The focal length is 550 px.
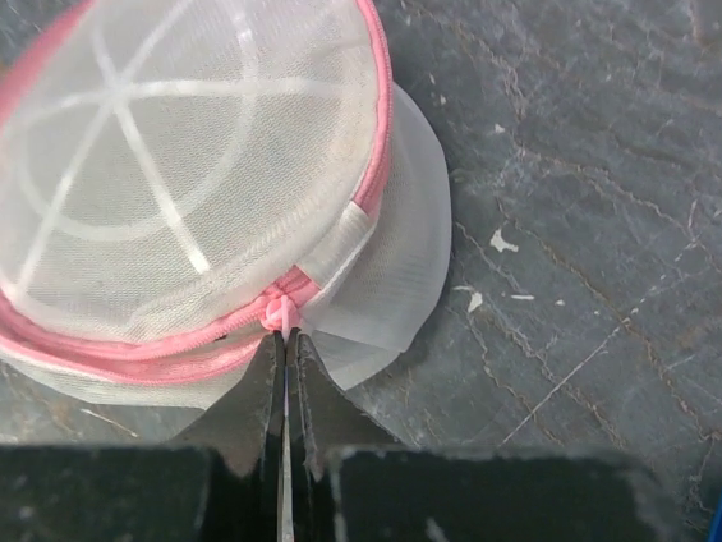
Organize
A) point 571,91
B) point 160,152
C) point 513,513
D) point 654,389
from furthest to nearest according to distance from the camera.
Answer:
point 571,91 > point 654,389 > point 160,152 > point 513,513

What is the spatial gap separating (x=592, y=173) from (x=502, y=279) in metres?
0.052

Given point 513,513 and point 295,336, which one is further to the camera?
point 295,336

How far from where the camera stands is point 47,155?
6.68 inches

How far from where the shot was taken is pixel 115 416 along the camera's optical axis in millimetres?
243

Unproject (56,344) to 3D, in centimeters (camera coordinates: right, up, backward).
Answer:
(-9.3, -2.2, -15.8)

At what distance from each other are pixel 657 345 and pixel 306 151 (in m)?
0.143

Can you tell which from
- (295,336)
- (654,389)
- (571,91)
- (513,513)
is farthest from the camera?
(571,91)

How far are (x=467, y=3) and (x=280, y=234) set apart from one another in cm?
15.0

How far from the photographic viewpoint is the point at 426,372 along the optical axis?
0.221m

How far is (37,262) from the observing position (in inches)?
6.49

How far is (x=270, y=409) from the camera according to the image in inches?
3.57

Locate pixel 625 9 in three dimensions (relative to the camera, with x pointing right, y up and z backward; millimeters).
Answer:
(101, 101, -228)

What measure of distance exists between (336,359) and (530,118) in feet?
0.402

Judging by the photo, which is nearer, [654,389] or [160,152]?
[160,152]

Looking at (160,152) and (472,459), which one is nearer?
(472,459)

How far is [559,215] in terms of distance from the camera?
22.1cm

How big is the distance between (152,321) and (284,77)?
0.262ft

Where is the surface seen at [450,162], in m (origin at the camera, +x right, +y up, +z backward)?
(0.035, 0.044, -0.232)

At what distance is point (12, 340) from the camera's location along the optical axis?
0.158 meters

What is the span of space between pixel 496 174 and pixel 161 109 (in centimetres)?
13.1

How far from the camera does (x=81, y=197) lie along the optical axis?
0.536 feet

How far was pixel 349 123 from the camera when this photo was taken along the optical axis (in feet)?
0.517
